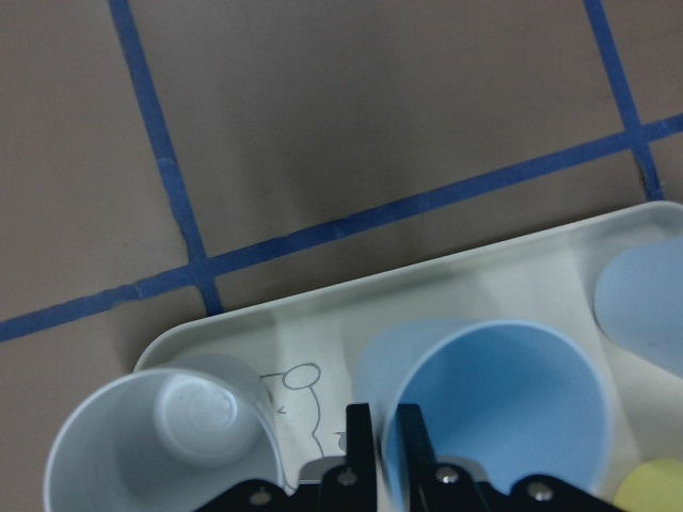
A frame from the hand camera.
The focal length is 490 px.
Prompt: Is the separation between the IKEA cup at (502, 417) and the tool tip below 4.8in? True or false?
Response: true

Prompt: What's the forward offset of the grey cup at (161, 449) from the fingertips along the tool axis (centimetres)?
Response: 5.6

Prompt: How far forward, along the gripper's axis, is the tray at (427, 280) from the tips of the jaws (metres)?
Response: 0.088

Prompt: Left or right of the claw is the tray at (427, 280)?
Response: right

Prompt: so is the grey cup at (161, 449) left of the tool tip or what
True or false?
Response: true

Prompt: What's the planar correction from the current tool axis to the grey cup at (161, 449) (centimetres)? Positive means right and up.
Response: (-9.4, -3.4)

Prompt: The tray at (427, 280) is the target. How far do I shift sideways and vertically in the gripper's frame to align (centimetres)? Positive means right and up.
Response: (2.9, 3.7)

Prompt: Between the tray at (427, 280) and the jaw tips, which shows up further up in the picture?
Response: the tray at (427, 280)

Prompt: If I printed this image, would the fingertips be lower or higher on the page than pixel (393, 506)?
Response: higher

